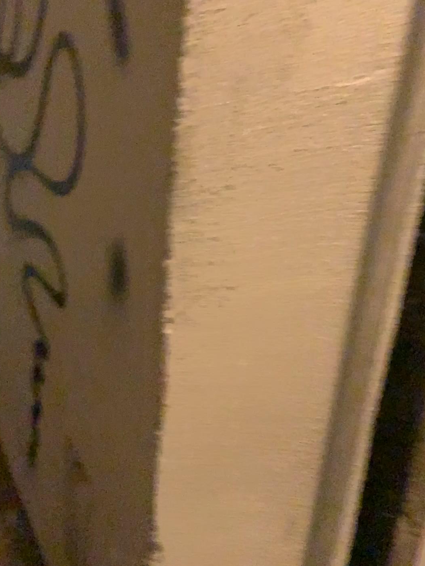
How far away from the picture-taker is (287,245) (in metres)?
0.74

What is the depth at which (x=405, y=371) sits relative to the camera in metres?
0.94

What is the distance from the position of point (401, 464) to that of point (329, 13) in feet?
2.21

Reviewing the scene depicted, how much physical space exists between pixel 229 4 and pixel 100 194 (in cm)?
40

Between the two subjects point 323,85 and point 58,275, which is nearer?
point 323,85

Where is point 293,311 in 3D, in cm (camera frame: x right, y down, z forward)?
(10, 3, 78)

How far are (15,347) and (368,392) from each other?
1.43 metres

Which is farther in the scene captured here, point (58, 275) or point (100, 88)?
point (58, 275)

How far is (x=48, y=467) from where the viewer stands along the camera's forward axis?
4.67 ft

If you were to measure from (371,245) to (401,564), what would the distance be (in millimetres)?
581

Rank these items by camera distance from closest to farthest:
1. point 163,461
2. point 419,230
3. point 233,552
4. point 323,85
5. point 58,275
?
point 323,85, point 419,230, point 163,461, point 233,552, point 58,275

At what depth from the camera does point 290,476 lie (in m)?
0.88

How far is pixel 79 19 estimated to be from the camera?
3.27 ft

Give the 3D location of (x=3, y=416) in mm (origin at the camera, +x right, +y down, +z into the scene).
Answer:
(-654, 419, 2061)

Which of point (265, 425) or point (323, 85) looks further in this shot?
point (265, 425)

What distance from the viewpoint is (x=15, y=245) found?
1512mm

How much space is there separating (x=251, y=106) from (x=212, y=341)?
28cm

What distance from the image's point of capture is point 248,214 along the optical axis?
0.71 m

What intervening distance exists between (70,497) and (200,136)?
2.92 ft

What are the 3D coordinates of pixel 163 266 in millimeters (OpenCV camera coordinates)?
(-57, -20, 757)

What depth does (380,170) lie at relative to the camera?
2.46 feet

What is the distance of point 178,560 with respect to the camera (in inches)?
35.9

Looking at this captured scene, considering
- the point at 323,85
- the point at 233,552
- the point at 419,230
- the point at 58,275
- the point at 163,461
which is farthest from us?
the point at 58,275
